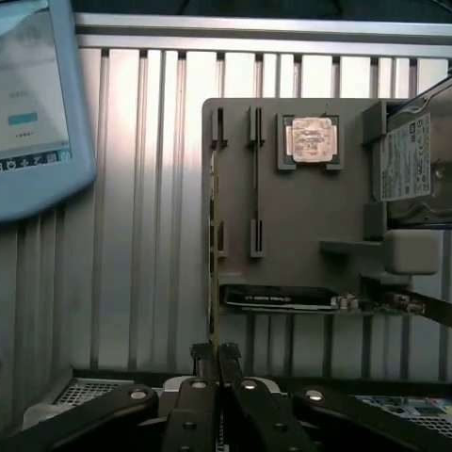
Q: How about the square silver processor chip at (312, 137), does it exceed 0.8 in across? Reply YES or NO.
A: YES
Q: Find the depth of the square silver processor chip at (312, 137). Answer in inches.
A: approximately 14.0 in
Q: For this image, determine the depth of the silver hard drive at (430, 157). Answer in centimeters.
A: approximately 27.3 cm
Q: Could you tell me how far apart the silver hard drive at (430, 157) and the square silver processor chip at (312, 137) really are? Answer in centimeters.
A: approximately 11.0 cm
